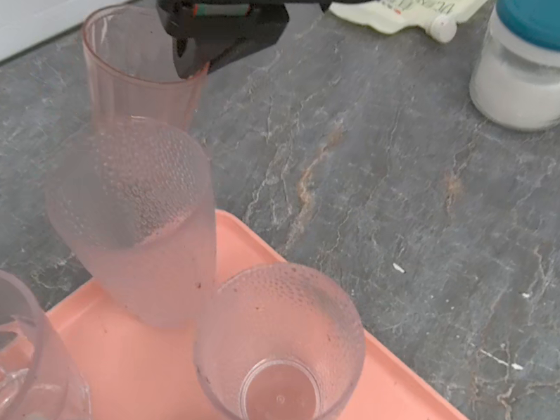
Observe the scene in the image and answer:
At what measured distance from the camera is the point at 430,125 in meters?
0.397

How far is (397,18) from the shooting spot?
46.5cm

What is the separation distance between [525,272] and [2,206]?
37.4 centimetres

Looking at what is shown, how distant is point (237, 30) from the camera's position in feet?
0.840

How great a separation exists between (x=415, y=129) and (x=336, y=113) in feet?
0.218

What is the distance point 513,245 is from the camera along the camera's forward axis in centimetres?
32.4

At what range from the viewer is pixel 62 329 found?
29.2 centimetres

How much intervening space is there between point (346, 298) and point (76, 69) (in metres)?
0.359

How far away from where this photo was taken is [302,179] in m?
0.364

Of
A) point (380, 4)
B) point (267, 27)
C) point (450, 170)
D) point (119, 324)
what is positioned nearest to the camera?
point (267, 27)

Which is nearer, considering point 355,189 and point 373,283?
point 373,283

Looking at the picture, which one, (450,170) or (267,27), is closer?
(267,27)

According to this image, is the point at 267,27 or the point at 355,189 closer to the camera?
the point at 267,27

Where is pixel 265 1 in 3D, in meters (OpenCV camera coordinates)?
(-0.007, -0.097, 0.245)

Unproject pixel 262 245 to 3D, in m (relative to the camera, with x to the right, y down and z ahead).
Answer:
(-0.012, 0.023, 0.312)

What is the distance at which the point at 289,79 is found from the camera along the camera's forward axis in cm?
43.4

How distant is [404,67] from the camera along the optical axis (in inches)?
17.34

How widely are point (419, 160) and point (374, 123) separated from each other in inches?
2.01

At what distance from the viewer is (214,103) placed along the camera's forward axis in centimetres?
41.7

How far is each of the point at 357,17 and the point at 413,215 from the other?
0.221m

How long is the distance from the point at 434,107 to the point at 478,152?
56 mm

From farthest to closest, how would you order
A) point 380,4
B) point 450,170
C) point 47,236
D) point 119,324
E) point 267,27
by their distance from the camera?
point 380,4, point 450,170, point 47,236, point 119,324, point 267,27

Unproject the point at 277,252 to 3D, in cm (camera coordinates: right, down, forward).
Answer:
(-0.1, 2.8, 32.6)
